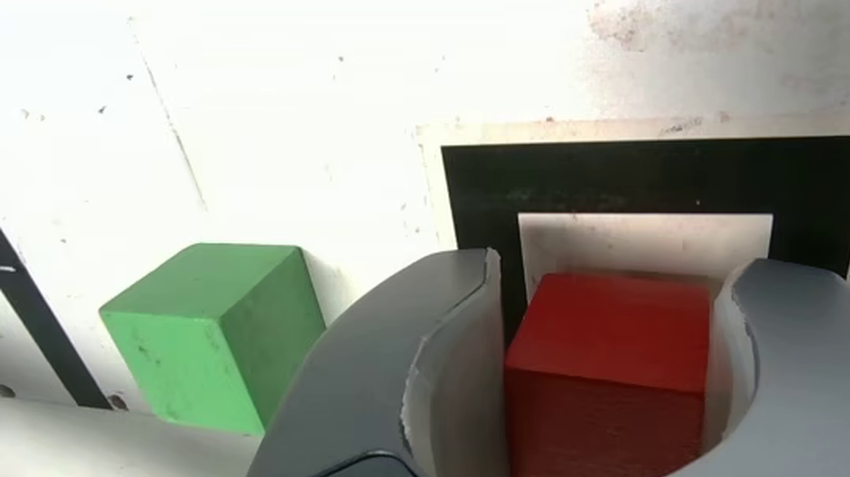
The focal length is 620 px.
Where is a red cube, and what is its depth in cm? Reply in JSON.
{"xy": [609, 351], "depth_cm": 12.5}
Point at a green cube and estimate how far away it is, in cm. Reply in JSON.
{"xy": [215, 329], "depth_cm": 15.5}
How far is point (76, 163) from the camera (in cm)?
18.9
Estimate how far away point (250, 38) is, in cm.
15.2
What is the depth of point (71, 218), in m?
0.203
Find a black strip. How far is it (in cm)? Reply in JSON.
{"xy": [60, 343], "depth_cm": 24.4}
